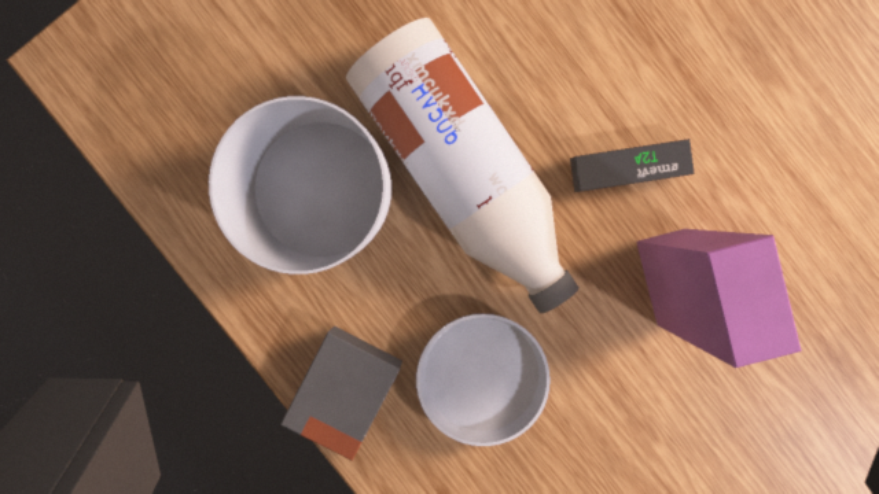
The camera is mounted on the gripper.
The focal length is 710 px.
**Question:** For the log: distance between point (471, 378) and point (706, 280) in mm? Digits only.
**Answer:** 181

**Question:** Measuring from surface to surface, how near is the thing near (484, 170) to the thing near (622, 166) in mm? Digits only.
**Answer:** 23

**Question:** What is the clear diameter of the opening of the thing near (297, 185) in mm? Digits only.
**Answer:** 96

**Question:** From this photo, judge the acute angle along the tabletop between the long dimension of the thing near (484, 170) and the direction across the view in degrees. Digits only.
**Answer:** 56

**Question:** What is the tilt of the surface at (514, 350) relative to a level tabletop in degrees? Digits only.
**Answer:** 0

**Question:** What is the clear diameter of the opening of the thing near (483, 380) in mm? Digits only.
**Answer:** 83

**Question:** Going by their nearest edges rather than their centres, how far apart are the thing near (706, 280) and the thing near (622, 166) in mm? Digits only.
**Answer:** 35

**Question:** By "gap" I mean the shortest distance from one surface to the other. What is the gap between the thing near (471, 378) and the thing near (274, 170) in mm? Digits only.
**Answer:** 73

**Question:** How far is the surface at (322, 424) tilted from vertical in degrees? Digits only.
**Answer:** 90

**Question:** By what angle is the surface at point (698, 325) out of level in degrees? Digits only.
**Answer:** 90

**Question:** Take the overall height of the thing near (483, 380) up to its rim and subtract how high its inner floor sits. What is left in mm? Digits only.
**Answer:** 16

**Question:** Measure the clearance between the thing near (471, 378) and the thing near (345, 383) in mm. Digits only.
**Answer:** 11

